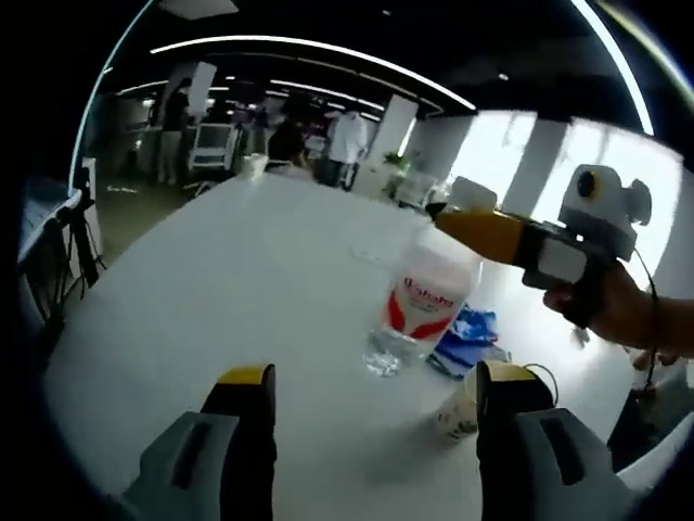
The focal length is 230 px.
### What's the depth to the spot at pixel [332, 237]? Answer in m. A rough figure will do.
0.55 m.

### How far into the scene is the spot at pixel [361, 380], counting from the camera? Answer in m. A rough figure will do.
0.25 m.

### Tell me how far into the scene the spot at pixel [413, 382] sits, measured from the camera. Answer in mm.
264 mm.

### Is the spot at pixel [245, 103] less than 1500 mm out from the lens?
Nope.

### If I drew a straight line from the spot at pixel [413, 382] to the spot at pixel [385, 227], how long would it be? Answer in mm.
557 mm.

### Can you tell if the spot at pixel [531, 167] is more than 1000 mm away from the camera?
Yep.

